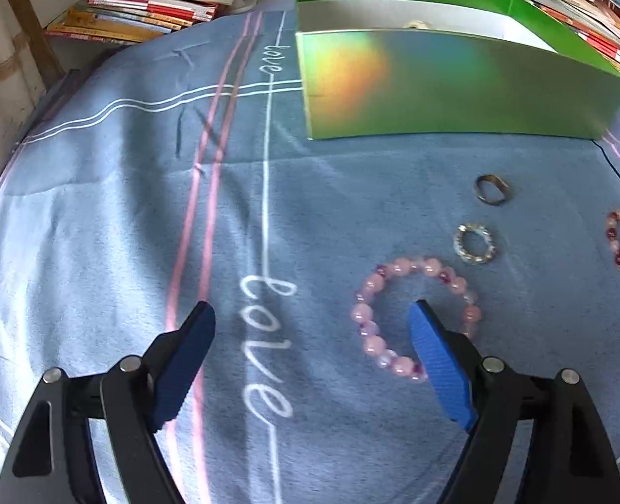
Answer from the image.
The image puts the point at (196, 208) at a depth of 16 cm.
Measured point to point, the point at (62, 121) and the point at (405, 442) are 45 cm apart.
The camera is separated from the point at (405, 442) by 10 cm.
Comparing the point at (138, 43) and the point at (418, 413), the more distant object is the point at (138, 43).
